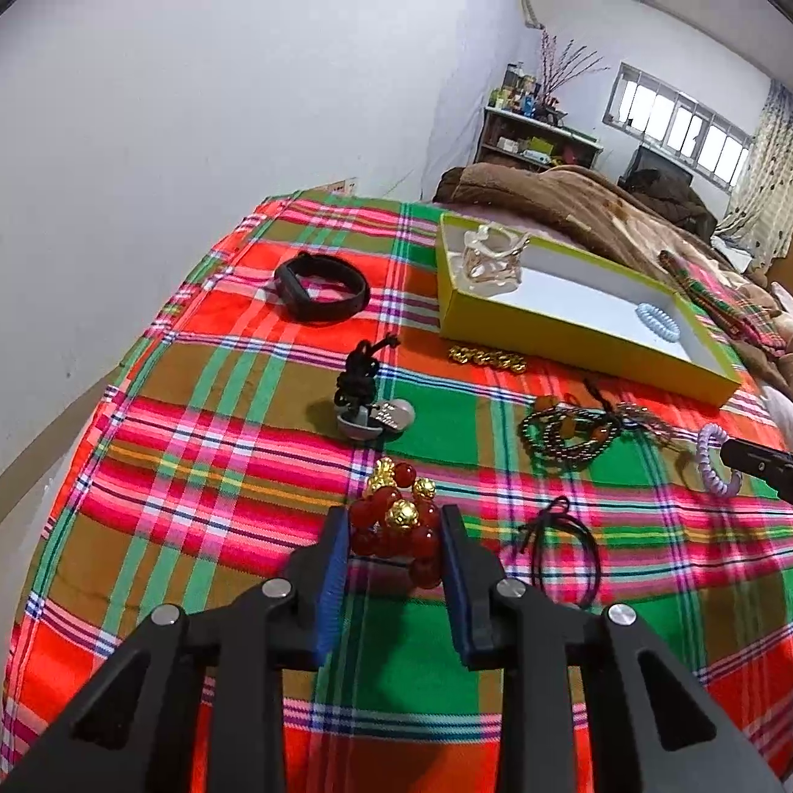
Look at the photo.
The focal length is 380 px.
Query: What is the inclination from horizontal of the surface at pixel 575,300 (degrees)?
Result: approximately 1 deg
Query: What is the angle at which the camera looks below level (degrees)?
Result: approximately 46 deg
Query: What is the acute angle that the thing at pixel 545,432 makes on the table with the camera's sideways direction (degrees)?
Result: approximately 9 deg
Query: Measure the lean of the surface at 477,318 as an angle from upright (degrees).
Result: approximately 2 deg
